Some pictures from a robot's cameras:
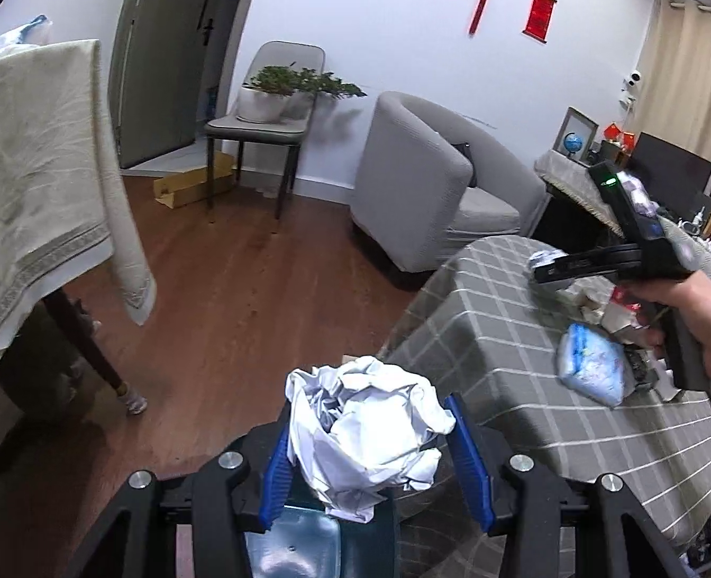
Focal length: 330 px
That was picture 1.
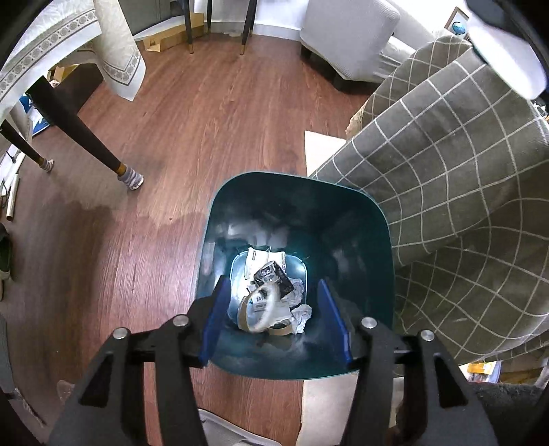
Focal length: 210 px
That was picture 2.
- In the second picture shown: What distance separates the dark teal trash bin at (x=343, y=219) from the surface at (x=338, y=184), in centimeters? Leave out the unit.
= 6.5
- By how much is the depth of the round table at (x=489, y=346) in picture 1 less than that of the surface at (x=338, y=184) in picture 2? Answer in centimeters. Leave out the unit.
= 3.6
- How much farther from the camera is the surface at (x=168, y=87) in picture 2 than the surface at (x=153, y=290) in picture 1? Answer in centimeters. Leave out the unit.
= 22.6
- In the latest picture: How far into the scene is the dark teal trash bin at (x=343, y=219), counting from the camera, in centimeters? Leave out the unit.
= 31.5
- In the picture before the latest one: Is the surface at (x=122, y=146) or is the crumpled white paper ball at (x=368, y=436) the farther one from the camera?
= surface at (x=122, y=146)
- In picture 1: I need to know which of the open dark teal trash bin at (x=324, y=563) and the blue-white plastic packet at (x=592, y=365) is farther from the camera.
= open dark teal trash bin
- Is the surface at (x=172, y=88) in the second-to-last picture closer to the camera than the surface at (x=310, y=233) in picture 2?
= No.
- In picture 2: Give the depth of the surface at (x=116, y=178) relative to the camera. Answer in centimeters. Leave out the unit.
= 50.0
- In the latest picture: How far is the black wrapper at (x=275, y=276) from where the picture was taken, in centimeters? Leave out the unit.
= 40.3
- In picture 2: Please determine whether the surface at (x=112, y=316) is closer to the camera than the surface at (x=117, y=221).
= Yes.
